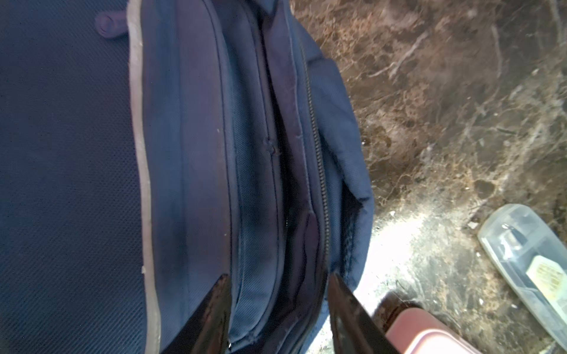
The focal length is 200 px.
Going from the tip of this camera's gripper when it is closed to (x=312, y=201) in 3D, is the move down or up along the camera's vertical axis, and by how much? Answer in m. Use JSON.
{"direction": "up", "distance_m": 0.035}

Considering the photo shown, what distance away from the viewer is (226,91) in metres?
0.110

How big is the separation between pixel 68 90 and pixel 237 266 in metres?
0.141

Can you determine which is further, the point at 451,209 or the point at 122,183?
the point at 451,209

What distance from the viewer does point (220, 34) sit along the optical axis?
11.0cm

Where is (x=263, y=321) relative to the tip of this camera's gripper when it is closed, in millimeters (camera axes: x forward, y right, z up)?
(32, -9, -39)

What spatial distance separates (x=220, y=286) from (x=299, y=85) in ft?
0.324

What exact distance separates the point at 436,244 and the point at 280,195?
0.151m

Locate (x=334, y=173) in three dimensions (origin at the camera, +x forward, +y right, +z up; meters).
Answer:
(0.128, 0.036, -0.001)

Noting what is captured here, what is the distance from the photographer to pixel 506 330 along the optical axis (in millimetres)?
168

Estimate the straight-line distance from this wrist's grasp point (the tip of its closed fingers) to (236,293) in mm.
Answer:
38

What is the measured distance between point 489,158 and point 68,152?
1.015 ft

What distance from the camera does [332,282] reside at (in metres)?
0.087

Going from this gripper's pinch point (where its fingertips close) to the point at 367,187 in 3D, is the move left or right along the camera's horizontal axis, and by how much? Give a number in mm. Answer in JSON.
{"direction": "right", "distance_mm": 55}

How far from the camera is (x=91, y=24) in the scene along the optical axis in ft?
0.396

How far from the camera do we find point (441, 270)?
17.1 cm

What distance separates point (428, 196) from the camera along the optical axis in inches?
6.73

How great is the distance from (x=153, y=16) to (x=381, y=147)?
0.596ft

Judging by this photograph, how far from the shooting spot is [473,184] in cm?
17.0

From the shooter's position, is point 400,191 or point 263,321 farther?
point 400,191

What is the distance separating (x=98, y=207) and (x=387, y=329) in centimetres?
23.5

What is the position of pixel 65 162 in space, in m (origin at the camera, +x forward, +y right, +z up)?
(0.117, -0.126, 0.005)

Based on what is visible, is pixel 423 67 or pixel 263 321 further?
pixel 423 67

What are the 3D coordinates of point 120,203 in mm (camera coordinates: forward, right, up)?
(117, -94, -18)

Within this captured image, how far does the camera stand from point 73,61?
0.392 feet
